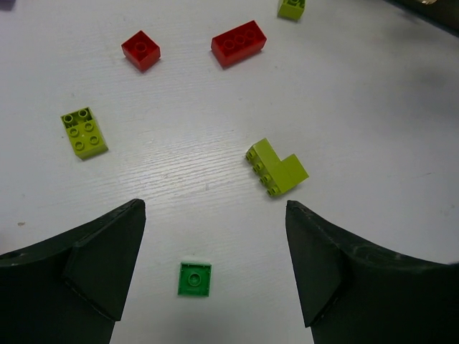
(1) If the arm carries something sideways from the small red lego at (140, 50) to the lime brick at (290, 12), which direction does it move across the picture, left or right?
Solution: Right.
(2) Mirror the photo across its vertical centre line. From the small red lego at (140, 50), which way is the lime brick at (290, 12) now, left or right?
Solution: Left.
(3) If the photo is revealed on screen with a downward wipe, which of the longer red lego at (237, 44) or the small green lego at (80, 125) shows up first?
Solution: The longer red lego.
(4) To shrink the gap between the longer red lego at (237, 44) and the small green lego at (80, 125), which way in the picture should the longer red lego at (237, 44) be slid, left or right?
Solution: Left.
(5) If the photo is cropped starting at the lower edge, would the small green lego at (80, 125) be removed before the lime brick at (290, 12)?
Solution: Yes.
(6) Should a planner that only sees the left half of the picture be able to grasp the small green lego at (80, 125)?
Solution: Yes.
